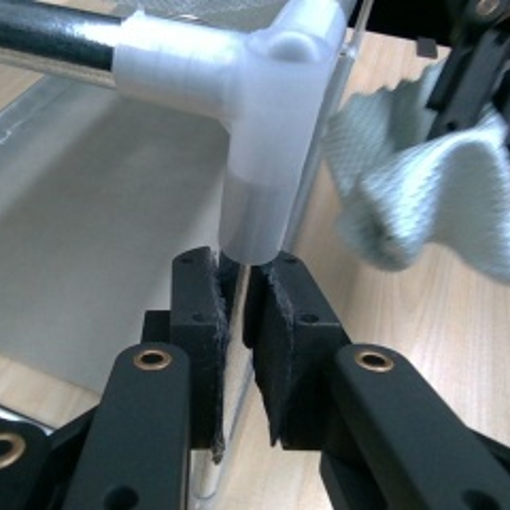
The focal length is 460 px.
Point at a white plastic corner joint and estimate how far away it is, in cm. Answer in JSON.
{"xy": [241, 79], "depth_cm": 6.8}
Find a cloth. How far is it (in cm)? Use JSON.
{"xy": [426, 190], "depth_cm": 12.1}
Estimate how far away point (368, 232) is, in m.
0.131
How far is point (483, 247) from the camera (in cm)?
13.7
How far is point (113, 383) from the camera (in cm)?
6.5
